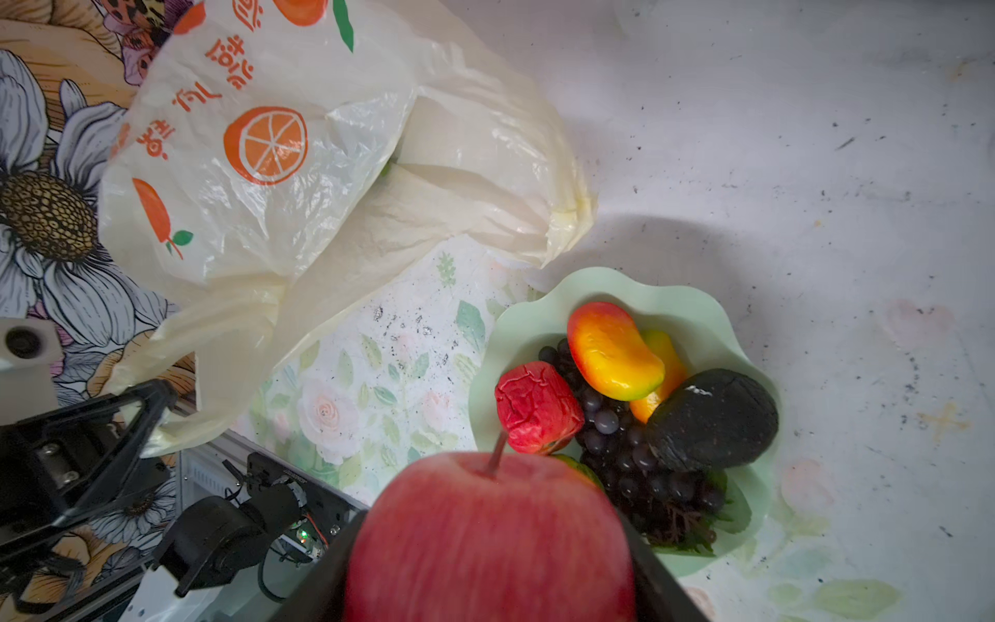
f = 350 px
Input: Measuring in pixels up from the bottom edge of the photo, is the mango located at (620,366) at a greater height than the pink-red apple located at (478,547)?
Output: yes
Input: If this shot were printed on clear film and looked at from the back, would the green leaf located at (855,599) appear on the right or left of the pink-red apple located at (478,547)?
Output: left
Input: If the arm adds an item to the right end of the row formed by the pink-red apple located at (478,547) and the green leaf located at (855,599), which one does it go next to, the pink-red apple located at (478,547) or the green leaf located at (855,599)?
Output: the green leaf
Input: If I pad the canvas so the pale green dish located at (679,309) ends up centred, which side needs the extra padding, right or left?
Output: right
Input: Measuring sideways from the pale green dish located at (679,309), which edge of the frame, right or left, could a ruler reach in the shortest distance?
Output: right
